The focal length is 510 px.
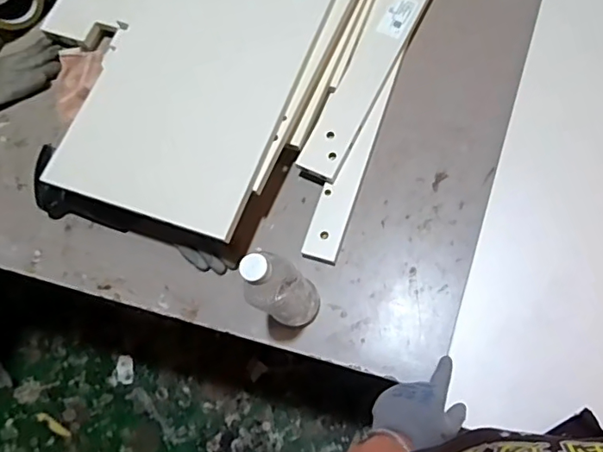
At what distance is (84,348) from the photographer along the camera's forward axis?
157.3 cm

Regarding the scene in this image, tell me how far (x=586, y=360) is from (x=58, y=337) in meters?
1.423

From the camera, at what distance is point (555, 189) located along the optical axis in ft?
2.291

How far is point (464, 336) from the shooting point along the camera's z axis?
657mm

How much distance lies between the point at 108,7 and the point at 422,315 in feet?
2.256

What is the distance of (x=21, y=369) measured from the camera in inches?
62.54

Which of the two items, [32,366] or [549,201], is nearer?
[549,201]

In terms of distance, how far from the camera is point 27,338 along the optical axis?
1.598 metres

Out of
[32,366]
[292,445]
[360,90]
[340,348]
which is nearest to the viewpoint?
[340,348]

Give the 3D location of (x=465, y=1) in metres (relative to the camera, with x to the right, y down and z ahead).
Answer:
(0.279, -0.380, 0.813)

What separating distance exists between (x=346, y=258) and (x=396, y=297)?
9.0cm

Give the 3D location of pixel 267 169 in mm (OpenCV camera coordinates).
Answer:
(-38, -77, 702)

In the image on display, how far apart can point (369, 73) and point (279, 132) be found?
7.08 inches

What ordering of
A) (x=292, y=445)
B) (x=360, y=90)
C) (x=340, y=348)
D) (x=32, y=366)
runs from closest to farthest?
(x=340, y=348) < (x=360, y=90) < (x=292, y=445) < (x=32, y=366)

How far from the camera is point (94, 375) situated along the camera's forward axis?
1.549m

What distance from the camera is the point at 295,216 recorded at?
2.446 feet

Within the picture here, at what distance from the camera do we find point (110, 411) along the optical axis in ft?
4.953

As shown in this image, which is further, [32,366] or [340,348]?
[32,366]

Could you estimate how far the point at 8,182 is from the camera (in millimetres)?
854

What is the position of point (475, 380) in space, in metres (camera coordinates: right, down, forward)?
(0.229, 0.201, 0.635)

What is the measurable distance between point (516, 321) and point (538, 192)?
193 mm

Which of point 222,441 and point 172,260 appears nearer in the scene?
point 172,260

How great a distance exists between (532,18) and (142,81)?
24.11 inches
